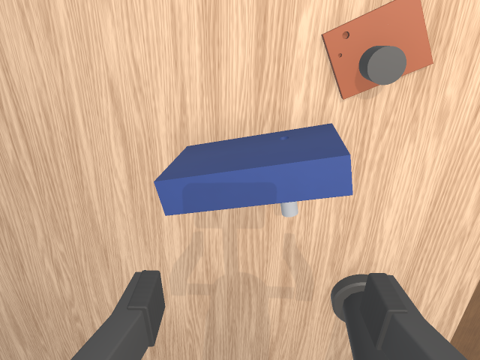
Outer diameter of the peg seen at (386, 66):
0.035 m
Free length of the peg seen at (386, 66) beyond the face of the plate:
0.038 m
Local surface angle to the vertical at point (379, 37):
90 degrees
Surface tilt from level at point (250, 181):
0 degrees
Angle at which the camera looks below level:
64 degrees
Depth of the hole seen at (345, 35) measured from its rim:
0.009 m
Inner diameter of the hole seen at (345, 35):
0.007 m
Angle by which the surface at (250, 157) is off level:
90 degrees
